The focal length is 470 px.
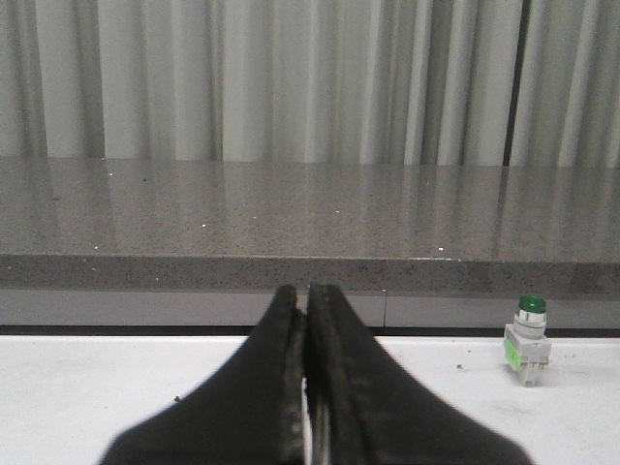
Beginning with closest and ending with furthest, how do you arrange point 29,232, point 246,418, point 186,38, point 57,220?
1. point 246,418
2. point 29,232
3. point 57,220
4. point 186,38

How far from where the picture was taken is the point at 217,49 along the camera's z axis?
1.091m

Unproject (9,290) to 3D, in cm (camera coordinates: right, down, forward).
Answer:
(-33.1, 8.7, 52.6)

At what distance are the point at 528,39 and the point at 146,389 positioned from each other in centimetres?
105.4

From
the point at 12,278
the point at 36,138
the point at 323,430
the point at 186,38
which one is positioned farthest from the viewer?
the point at 36,138

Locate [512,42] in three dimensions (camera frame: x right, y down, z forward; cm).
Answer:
(45.0, -37.6, 106.7)

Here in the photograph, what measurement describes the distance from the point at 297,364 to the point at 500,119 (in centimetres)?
114.5

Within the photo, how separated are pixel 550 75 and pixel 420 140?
13.02 inches

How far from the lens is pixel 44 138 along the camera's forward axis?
3.667 ft

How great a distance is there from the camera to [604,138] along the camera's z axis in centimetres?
114.8

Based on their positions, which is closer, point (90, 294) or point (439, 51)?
point (90, 294)

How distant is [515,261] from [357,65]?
69.6 cm

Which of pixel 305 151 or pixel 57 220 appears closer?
pixel 57 220

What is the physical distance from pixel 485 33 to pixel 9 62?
3.491 ft

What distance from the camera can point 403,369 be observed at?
8.1 centimetres

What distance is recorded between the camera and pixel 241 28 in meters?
1.038

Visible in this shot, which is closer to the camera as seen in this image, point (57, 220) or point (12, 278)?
point (12, 278)

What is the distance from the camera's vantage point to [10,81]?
106.2 centimetres

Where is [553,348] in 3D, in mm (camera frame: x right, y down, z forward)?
(270, 153, 533)

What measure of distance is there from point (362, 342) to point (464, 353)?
477mm

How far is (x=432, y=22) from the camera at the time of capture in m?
1.077

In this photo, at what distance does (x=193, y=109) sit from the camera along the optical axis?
3.596 ft

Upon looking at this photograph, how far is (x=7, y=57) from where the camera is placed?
1049 millimetres
